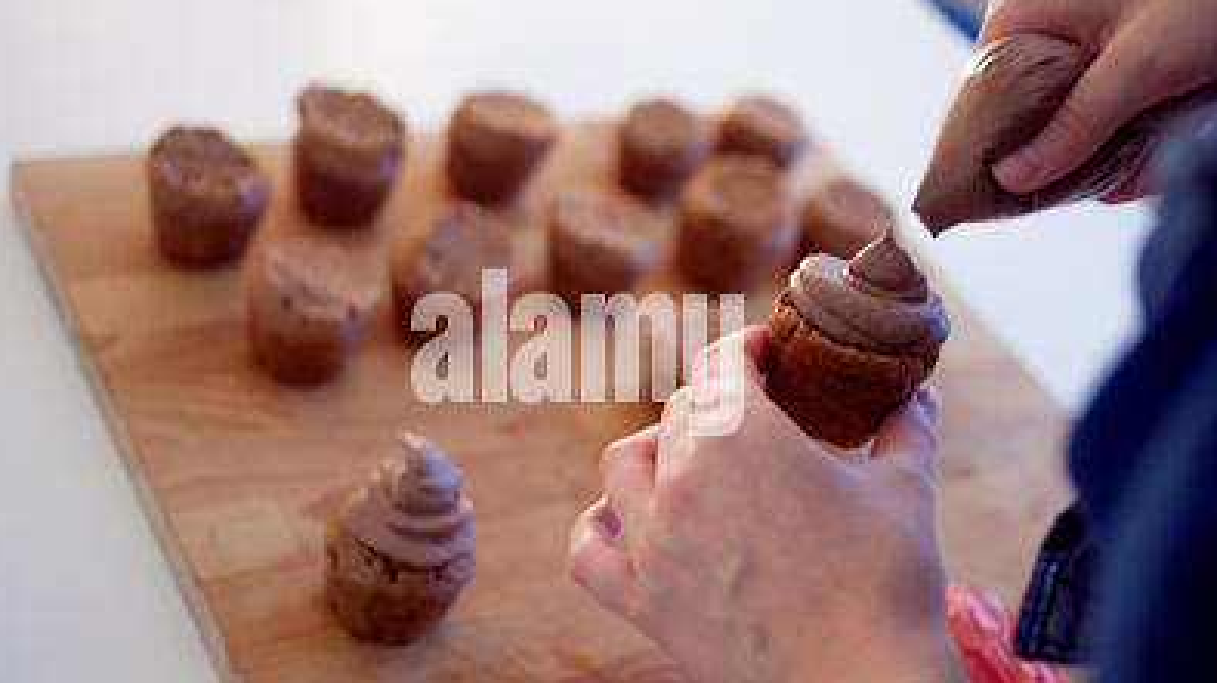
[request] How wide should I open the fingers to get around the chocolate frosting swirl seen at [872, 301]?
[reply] 5.2 cm
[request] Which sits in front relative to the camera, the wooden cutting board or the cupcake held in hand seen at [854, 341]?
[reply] the cupcake held in hand
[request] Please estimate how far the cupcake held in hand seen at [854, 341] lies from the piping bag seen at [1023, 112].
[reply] 9.3 cm
